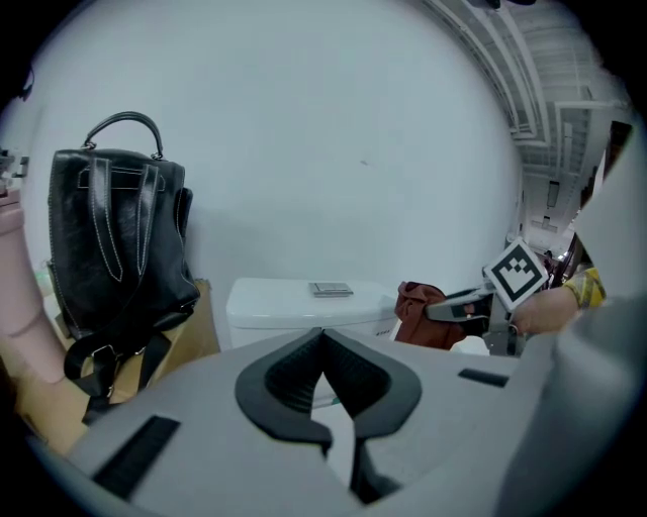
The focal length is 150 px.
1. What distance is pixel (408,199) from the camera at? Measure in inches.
19.1
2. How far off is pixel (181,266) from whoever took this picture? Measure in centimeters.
24.9
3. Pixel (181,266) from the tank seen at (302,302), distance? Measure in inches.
10.4
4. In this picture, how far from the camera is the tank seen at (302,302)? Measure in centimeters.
25.5
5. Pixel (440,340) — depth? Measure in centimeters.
20.1
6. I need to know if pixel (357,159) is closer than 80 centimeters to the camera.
yes
